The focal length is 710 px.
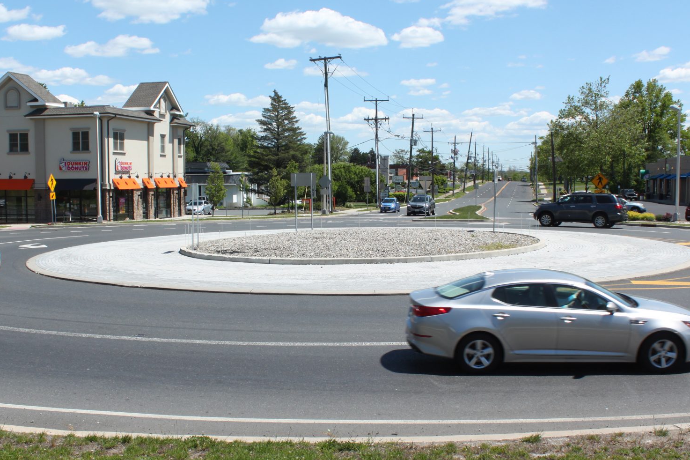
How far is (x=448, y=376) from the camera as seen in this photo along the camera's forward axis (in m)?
9.73

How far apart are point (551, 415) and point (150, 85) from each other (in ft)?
193

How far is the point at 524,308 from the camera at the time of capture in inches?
385

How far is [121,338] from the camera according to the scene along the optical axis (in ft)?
40.7

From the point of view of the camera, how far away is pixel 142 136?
5917 cm

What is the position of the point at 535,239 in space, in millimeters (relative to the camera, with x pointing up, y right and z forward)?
(-373, 7627, 28451)

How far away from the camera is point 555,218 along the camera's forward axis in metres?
42.4

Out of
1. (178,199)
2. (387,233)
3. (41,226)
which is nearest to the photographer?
(387,233)

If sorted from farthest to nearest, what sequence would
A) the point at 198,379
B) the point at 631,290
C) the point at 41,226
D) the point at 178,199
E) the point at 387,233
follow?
1. the point at 178,199
2. the point at 41,226
3. the point at 387,233
4. the point at 631,290
5. the point at 198,379

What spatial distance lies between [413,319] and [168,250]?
1930cm

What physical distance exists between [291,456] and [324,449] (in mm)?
359

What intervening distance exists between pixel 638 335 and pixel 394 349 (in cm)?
364

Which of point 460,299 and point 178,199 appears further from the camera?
point 178,199

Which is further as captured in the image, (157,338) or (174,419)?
(157,338)

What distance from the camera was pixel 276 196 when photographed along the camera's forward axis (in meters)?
76.3

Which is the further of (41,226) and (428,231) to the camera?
(41,226)

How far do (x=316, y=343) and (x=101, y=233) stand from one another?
31566 millimetres

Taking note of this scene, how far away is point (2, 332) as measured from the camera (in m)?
13.0

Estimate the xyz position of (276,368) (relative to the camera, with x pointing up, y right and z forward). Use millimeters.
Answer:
(-2000, -980, 10182)

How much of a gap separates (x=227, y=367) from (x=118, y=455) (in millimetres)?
3672

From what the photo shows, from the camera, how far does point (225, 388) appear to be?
9199 millimetres

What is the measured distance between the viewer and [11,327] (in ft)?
44.4

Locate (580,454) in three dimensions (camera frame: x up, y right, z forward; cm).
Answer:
(-212, 223, 663)
